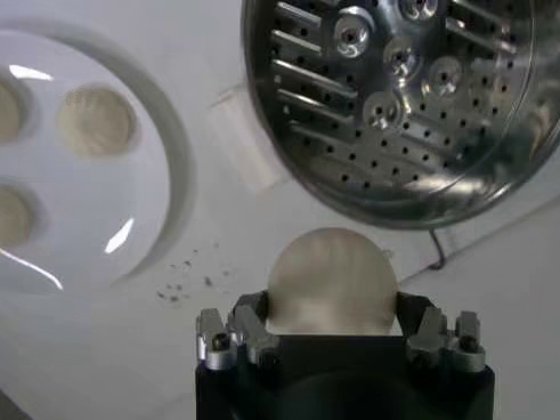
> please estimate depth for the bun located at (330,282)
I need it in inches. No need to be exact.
8
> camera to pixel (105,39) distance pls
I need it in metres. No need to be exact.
0.46
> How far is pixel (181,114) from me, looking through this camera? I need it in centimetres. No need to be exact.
49
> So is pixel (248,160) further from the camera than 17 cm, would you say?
Yes.
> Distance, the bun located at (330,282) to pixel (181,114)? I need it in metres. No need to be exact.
0.35
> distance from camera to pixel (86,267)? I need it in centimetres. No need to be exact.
53
